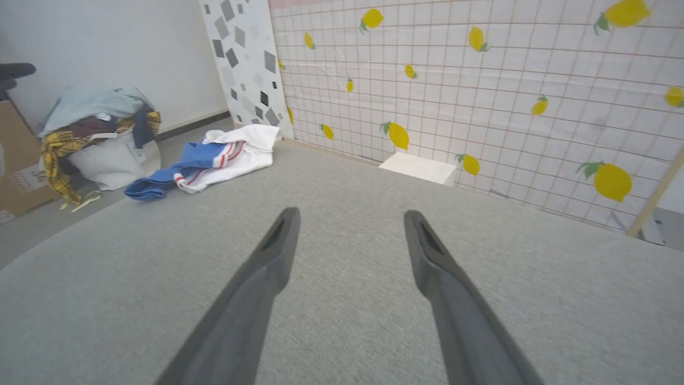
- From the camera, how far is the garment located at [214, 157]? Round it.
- 43 centimetres
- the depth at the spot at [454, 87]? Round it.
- 75 centimetres
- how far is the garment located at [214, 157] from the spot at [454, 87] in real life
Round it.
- 67 centimetres
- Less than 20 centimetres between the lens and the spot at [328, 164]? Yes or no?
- no
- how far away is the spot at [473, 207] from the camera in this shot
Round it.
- 33 centimetres
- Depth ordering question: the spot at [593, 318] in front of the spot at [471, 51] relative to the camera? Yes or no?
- yes
